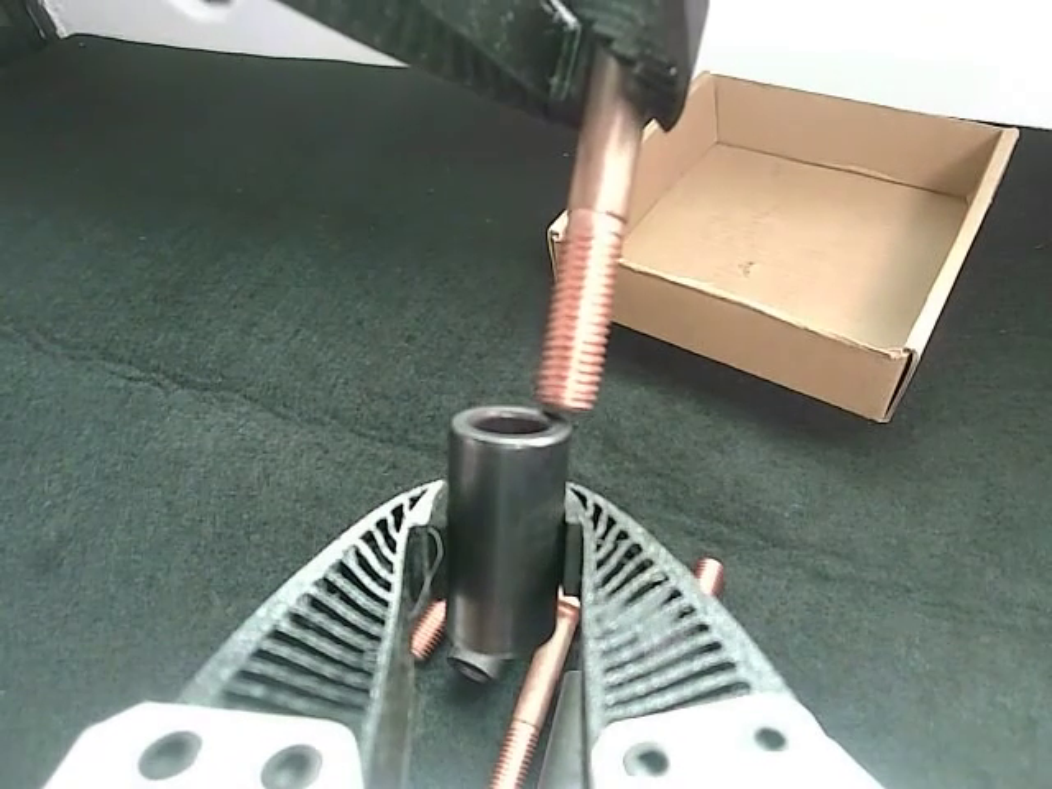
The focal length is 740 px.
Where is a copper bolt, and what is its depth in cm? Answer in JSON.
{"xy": [612, 124], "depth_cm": 12.4}
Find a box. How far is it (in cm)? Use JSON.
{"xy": [806, 222], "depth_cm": 36.7}
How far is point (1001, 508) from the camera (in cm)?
25.9
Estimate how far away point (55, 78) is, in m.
0.64
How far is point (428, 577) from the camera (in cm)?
11.8
